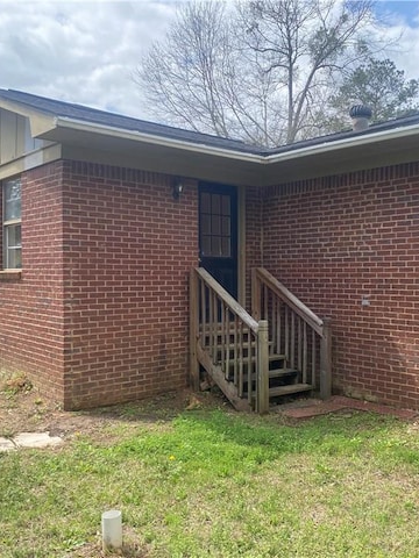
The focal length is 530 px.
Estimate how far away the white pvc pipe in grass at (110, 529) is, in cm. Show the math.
Edges: (111, 509), (111, 550)
True size ~ 23.1 cm
Size in the image = 550 - 509 = 41 px
Distance from the camera = focal length * true size / size in the image = 530 * 23.1 / 41 = 298.6 cm
